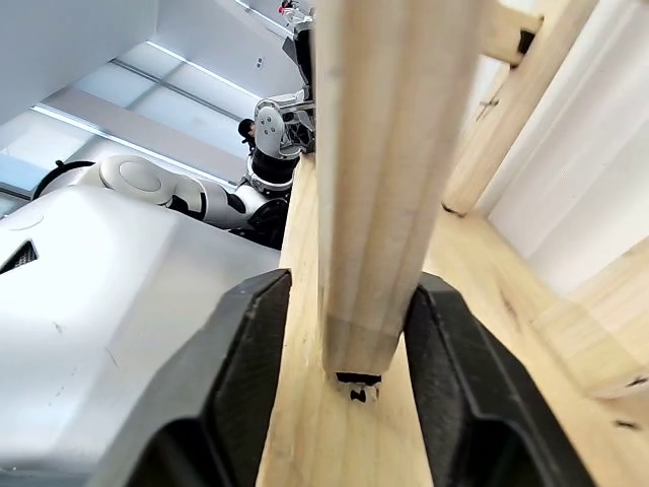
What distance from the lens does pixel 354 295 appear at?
0.084 m

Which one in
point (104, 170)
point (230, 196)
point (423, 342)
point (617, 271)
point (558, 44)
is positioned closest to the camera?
point (423, 342)

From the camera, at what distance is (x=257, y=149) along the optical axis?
1.501 feet

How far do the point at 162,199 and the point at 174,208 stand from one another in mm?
19

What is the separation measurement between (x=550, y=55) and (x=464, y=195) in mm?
133

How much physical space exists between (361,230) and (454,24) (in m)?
0.042

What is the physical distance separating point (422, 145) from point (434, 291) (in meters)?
0.039

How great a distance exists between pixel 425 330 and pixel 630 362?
159 millimetres

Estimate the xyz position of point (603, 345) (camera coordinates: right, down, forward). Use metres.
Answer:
(0.153, 0.050, 0.176)

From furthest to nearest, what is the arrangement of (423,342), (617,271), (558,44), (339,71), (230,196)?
(230,196) → (558,44) → (617,271) → (423,342) → (339,71)

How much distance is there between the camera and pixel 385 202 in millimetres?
70

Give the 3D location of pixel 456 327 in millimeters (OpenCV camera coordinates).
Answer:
(28, 16, 73)

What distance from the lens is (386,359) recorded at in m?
0.102

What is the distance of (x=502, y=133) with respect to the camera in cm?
29.4

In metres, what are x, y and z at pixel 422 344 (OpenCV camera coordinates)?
(0.022, 0.023, 0.082)

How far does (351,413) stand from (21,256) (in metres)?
0.308

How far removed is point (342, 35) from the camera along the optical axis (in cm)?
5.3

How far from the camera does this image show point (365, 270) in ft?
0.261

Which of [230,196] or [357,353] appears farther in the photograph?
[230,196]

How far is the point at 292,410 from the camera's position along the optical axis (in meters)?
0.108

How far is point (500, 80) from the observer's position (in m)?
0.296

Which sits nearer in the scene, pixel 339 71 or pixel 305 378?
pixel 339 71

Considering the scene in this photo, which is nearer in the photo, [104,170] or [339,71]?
[339,71]
